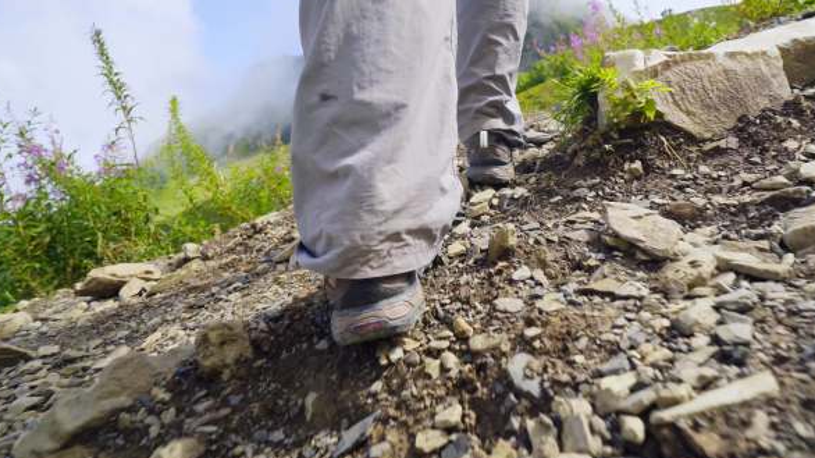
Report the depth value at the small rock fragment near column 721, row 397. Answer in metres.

About 0.488 metres.

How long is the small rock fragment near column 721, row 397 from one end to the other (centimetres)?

About 11.7 centimetres.

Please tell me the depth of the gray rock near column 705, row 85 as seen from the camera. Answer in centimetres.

About 106.8 centimetres.

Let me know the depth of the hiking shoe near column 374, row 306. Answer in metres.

About 0.657 metres.

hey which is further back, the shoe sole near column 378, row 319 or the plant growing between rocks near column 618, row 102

The plant growing between rocks.

